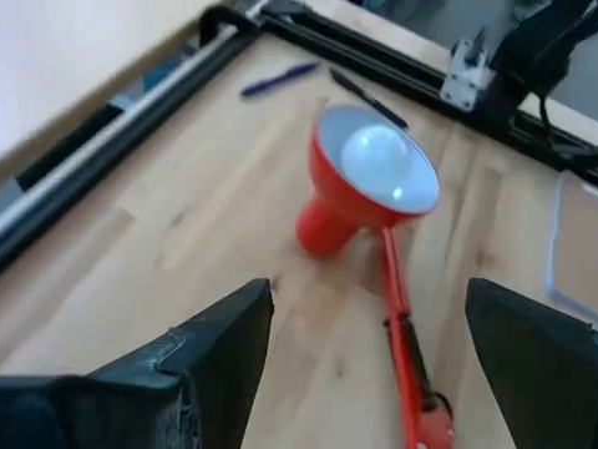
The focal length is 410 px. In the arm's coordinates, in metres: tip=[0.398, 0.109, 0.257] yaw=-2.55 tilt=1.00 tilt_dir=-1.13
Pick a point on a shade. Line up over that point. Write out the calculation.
Shade: at (373, 162)
Where the gripper would land: (278, 447)
Gap right in the image: about 0.045 m
Gap up in the image: about 0.183 m
Image right, in the arm's axes = (cos(yaw), sin(yaw)) = (cos(-2.55), sin(-2.55)) = (-0.830, -0.558)
Image up, in the arm's axes = (-sin(yaw), cos(yaw)) = (0.558, -0.830)
Move = gap right * image right + gap up * image up = 0.045 * (-0.830, -0.558) + 0.183 * (0.558, -0.830) = (0.065, -0.177) m
Goal = tip + move = (0.398, 0.109) + (0.065, -0.177) = (0.463, -0.068) m
Length of the move = sqrt(0.065^2 + (-0.177)^2) = 0.189 m
Lined up already (within 0.02 m)? 0.189 >= 0.02, so no
